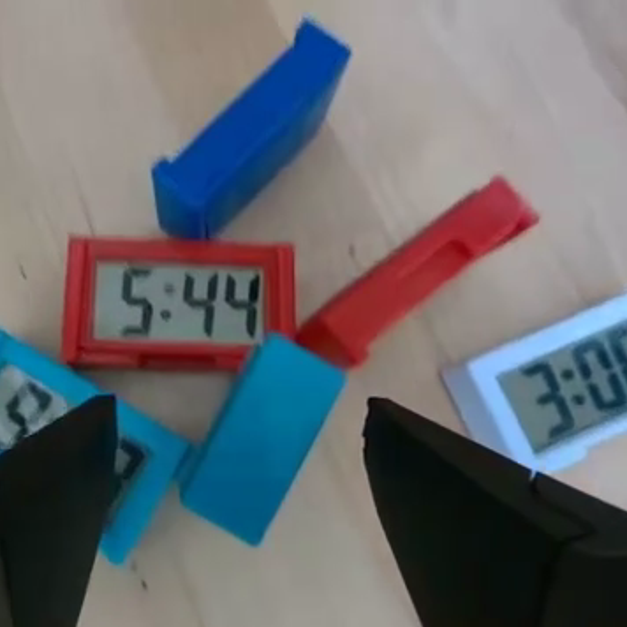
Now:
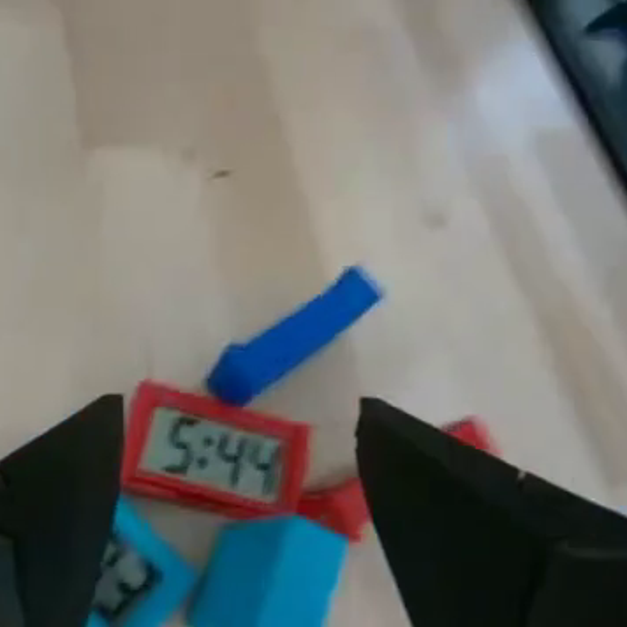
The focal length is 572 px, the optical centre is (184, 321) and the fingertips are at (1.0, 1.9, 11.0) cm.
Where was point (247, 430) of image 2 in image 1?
[214, 267]
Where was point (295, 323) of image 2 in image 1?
[242, 108]
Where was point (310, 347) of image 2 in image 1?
[275, 145]
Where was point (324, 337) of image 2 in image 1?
[285, 121]
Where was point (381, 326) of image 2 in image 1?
[368, 97]
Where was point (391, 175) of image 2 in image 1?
out of view
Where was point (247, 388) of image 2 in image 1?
[202, 215]
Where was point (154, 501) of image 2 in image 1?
[121, 371]
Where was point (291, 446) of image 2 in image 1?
[271, 273]
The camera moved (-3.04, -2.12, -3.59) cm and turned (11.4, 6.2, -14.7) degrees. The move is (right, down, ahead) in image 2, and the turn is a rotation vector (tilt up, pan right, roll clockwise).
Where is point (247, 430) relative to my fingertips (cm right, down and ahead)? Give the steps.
In image 1: (214, 267)
Lens distortion: small
Without the rotation = (214, 267) rotated by (-11.4, -6.2, 14.7) degrees = (151, 382)
Disparity in x = 151 − 247 = -96 px
Pixels from centre = 151 − 184 = -33 px
Depth = (focal length × move right − pixels from centre × move ahead) / disparity = (572 × (-3.04) − (-33) × (-3.59)) / (-96) = (-1738.88 − 118.47) / (-96) = -1857.35 / (-96) = 19.3 cm
Right of the camera = (x − centre x) × depth / focal length = (247 − 184) × 19.3 / 572 = 2.1 cm
Down from the camera = (y − centre y) × depth / focal length = (430 − 321) × 19.3 / 572 = 3.7 cm
Offset = (right, down, depth) − fingertips = (2.1, 3.7, 19.3) − (1.0, 1.9, 11.0) = (1.1, 1.8, 8.3) cm
Would closing now pinch that exact spot? no
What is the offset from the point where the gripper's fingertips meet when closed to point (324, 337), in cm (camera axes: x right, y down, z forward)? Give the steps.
In image 1: (285, 121)
Lens distortion: small
Without the rotation = (285, 121) rotated by (-11.4, -6.2, 14.7) degrees = (250, 265)
Disparity in x = 250 − 324 = -74 px
Pixels from centre = 250 − 184 = 66 px
Depth = (focal length × move right − pixels from centre × move ahead) / disparity = (572 × (-3.04) − 66 × (-3.59)) / (-74) = (-1738.88 − (-236.94)) / (-74) = -1501.94 / (-74) = 20.3 cm
Right of the camera = (x − centre x) × depth / focal length = (324 − 184) × 20.3 / 572 = 5.0 cm
Down from the camera = (y − centre y) × depth / focal length = (337 − 321) × 20.3 / 572 = 0.6 cm
Offset = (right, down, depth) − fingertips = (5.0, 0.6, 20.3) − (1.0, 1.9, 11.0) = (4.0, -1.3, 9.3) cm
Would closing now pinch that exact spot? no
